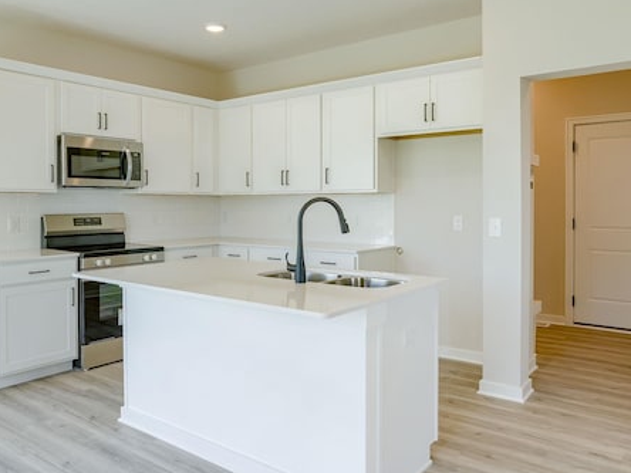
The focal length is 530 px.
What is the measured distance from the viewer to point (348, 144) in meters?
4.47

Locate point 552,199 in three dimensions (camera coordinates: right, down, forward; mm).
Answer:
(2486, -394, 5675)

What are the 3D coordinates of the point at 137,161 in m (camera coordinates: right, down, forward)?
(-1.55, -0.65, 4.48)

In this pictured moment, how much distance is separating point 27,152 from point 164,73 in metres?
1.83

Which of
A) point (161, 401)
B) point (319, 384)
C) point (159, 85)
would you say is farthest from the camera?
point (159, 85)

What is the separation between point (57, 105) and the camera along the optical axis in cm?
395

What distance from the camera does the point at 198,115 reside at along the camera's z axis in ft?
16.8

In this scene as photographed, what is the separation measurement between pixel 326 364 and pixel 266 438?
508mm

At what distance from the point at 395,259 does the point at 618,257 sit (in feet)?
7.86

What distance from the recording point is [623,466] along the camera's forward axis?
103 inches

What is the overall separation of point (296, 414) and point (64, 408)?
177 cm

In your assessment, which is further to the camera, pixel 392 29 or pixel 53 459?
pixel 392 29

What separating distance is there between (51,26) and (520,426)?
14.5 ft

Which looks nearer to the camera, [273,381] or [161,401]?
[273,381]

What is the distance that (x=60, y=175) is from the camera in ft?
13.1

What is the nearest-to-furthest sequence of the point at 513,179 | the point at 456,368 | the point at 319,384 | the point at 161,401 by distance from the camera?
the point at 319,384, the point at 161,401, the point at 513,179, the point at 456,368

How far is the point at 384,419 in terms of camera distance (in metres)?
2.22

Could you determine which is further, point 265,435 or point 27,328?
point 27,328

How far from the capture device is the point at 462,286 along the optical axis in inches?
171

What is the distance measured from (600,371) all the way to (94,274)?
3.64 metres

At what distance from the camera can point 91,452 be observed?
2666 mm

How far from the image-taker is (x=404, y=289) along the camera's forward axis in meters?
2.33

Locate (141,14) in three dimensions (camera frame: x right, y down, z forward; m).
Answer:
(-1.33, -1.69, 3.92)
